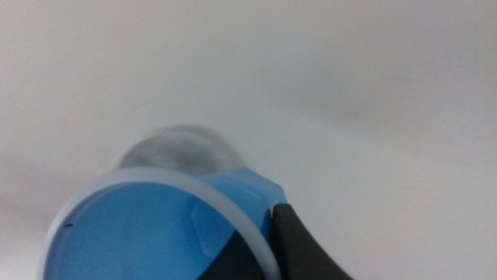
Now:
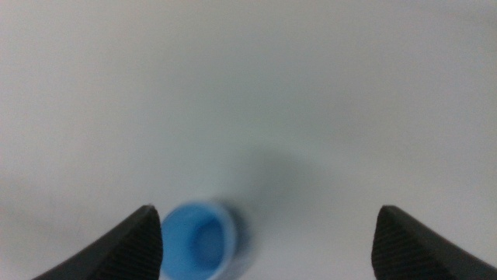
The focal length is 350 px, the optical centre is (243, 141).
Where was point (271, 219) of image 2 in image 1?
[255, 165]
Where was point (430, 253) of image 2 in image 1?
on the gripper
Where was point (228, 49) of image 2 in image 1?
out of view
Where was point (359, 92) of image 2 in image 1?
out of view
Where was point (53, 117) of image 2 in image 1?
out of view
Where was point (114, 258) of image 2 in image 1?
on the gripper
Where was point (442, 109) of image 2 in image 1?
out of view
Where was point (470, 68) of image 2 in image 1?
out of view
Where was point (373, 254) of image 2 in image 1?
on the gripper
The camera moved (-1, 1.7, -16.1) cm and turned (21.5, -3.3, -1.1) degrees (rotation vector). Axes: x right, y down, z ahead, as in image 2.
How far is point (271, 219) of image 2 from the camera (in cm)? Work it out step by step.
Same point in image 1: (255, 165)
Lens distortion: small
Corrected for the turn = (255, 165) rotated by (-21.5, 3.3, 1.1) degrees = (276, 308)
Shift in y = 308 - 219 = 89 px
Pixels from centre = 308 - 141 = 167 px
Depth = (focal length · move down - pixels from centre · move ahead) / shift = (350 · 1.7 - 167 · (-16.1)) / 89 = (595 - (-2688.7)) / 89 = 3283.7 / 89 = 36.9 cm
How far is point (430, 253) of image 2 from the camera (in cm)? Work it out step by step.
Same point in image 1: it moves with the camera, so can't triangulate
Estimated depth ≈ 8.6 cm
